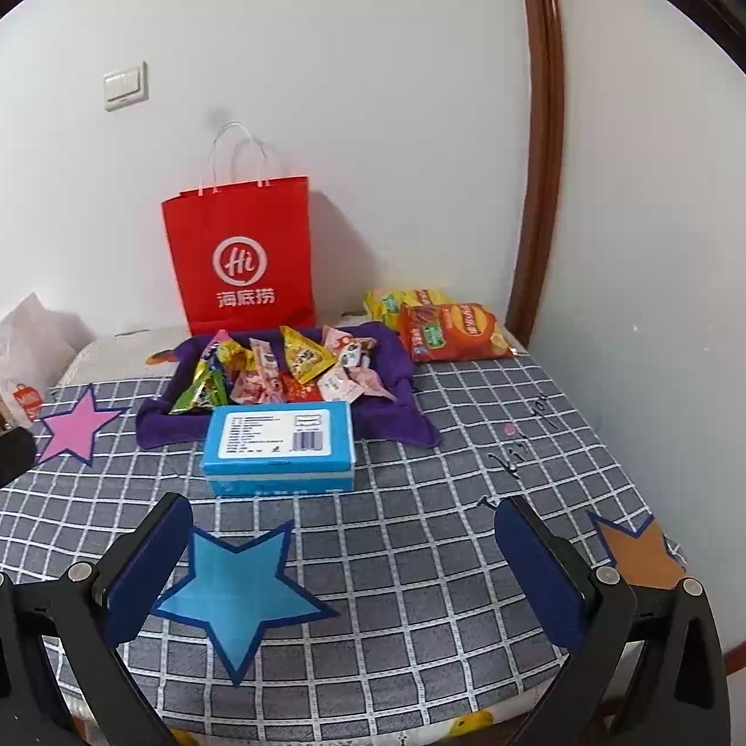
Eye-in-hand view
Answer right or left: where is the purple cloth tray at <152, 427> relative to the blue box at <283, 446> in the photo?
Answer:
left
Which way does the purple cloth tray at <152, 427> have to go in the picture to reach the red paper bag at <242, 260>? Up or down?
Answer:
up
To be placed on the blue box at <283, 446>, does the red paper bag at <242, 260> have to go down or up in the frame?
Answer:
down
